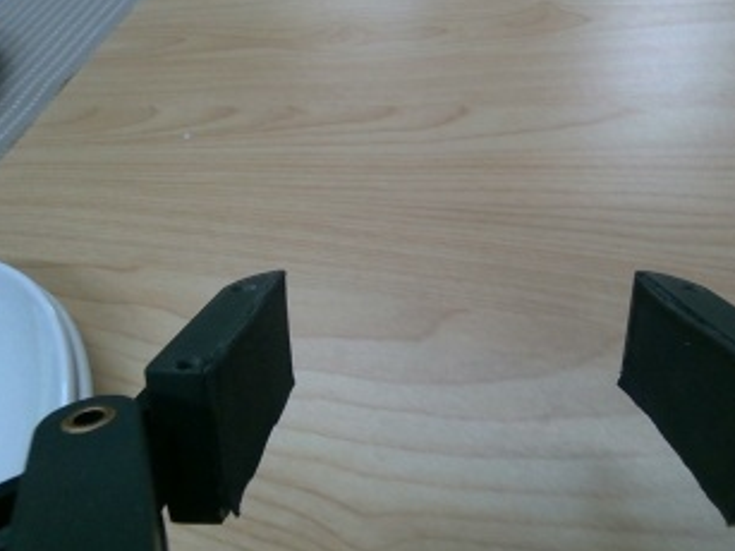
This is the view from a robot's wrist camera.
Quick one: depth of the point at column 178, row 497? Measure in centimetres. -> 7.4 cm, roughly.
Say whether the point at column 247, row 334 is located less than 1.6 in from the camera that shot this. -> no
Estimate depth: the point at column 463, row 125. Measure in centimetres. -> The depth is 21.4 cm.
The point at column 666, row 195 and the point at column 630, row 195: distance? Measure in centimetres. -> About 1.2 cm, straight-line.
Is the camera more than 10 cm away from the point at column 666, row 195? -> yes
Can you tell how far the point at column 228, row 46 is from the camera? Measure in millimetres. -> Approximately 301 mm.
